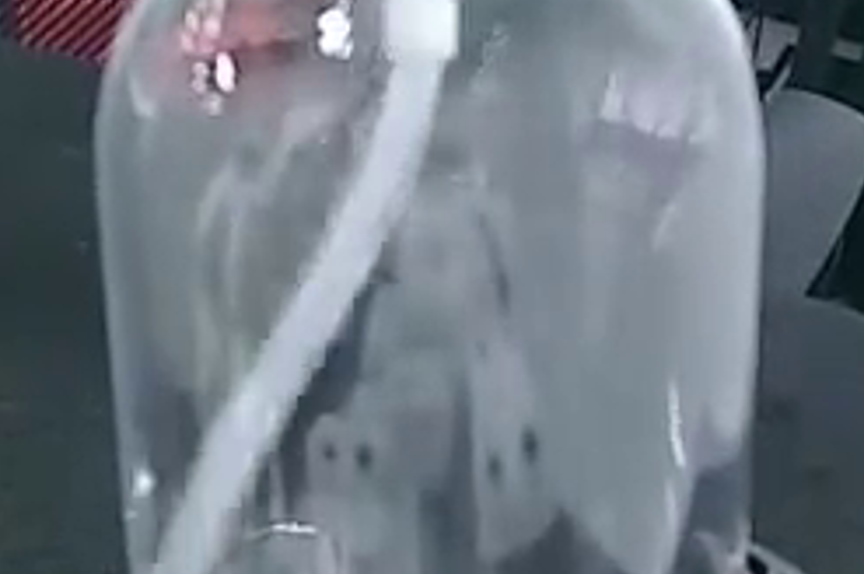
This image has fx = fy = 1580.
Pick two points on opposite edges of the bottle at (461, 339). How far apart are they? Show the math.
Real size ≈ 5.5 cm
Opposite edges: (110, 339), (753, 339)
Size in pixels = 753 − 110 = 643 px
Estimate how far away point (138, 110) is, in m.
0.129
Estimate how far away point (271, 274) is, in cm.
12.5
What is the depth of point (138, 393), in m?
0.135
